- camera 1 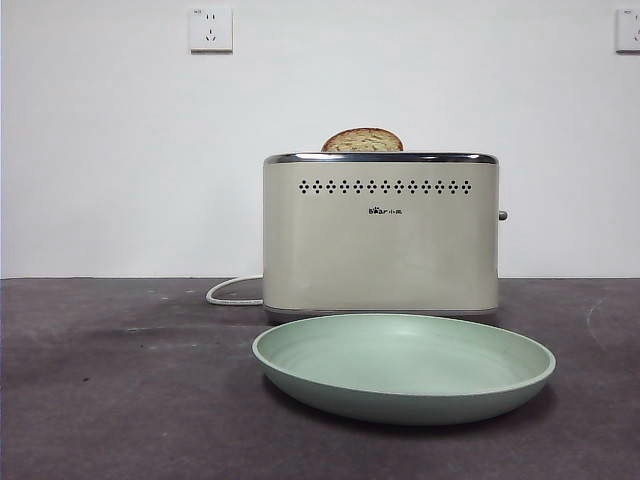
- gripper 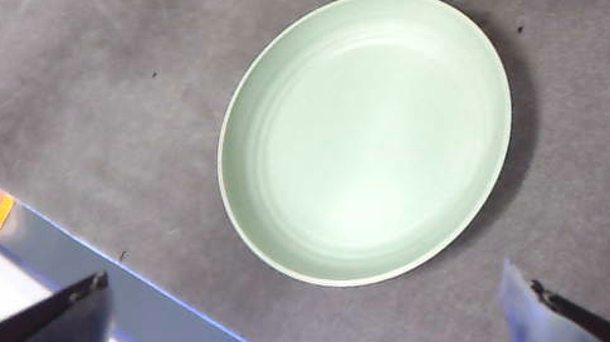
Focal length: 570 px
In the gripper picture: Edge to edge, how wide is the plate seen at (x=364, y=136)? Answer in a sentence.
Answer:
Width-wise, the plate seen at (x=364, y=136) comes in at 199 millimeters.
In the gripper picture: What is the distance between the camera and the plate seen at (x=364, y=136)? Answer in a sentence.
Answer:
The plate seen at (x=364, y=136) appears at a camera distance of 380 millimeters.
